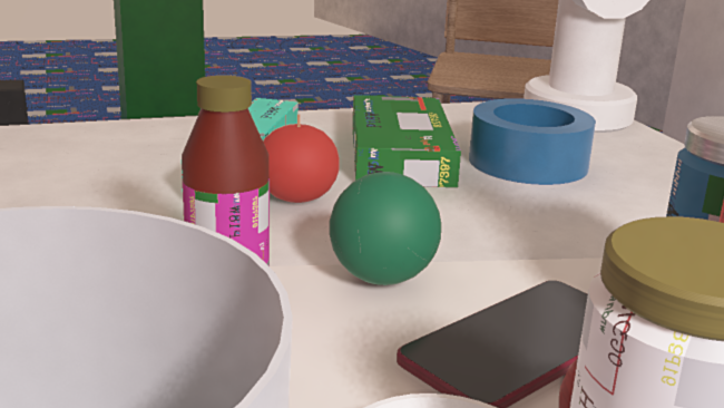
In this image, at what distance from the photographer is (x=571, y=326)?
0.510m

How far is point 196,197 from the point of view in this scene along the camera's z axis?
0.483 m

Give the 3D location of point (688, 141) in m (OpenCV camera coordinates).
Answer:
(0.188, -0.036, 0.483)

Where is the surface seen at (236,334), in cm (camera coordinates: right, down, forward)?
(-5.2, 5.5, 36.0)

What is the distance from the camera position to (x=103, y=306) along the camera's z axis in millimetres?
392

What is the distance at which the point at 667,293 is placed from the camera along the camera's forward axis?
10.39 inches

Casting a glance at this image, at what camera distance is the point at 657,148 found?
0.868m

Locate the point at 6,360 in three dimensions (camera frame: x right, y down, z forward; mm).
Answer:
(-162, 71, 395)

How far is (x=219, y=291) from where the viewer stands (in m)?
0.362

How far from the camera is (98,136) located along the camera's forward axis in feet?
2.718

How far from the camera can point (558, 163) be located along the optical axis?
2.463 ft

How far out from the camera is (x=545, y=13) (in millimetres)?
2510
